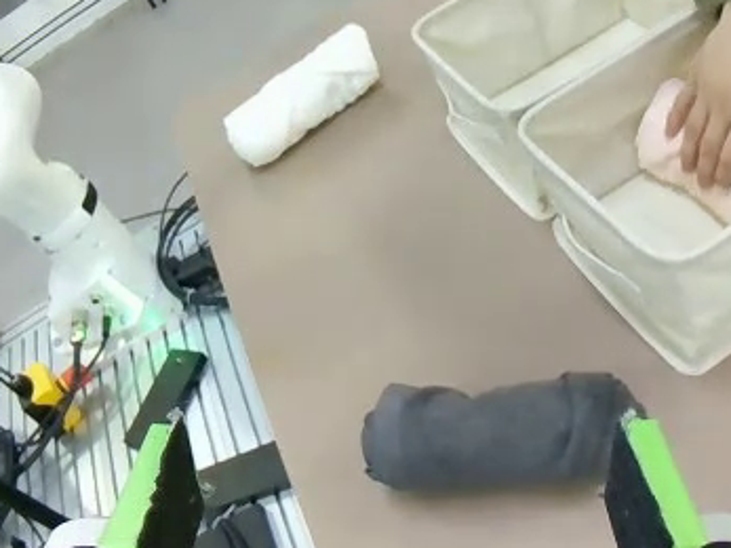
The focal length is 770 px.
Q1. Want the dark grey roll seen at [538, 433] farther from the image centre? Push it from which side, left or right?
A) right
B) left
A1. B

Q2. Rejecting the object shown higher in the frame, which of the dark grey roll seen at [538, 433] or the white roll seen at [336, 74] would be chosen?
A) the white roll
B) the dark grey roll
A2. B

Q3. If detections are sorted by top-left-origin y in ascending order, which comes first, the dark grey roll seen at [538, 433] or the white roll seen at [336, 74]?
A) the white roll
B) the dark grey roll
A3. A

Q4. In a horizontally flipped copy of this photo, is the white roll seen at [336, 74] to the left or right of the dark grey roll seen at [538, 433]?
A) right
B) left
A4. A

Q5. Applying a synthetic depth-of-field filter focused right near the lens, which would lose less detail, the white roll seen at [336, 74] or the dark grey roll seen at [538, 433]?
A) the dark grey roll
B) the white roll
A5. A

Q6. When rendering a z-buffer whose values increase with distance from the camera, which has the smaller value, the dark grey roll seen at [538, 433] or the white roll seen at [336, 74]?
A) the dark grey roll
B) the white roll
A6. A

